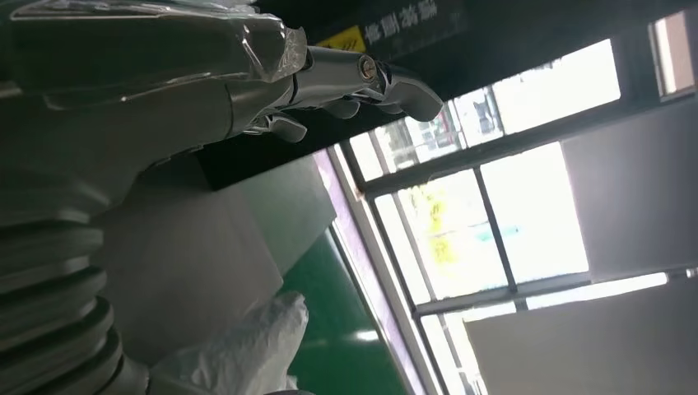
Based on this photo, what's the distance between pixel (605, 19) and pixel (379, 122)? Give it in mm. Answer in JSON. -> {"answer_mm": 173}
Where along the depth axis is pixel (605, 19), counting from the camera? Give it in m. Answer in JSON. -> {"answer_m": 0.243}
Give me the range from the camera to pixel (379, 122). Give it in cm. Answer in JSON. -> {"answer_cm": 30.2}
